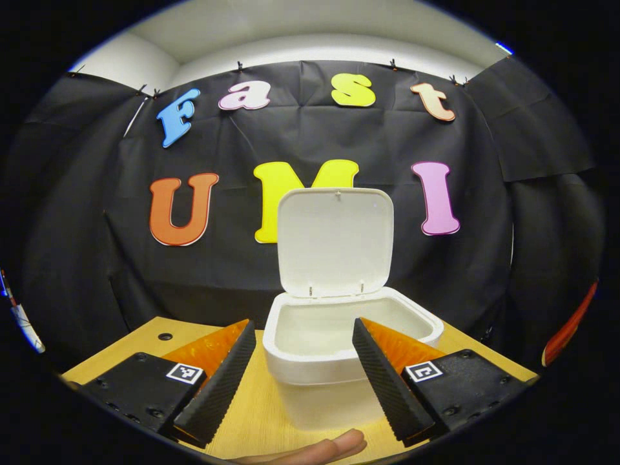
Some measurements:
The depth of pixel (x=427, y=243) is 24 inches.
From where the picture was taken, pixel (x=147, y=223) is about 22 inches away.
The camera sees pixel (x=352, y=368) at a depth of 5 inches.
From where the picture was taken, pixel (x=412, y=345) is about 4 inches away.
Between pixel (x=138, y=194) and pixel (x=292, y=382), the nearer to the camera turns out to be pixel (x=292, y=382).
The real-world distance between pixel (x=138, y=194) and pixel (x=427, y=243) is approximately 41 inches.
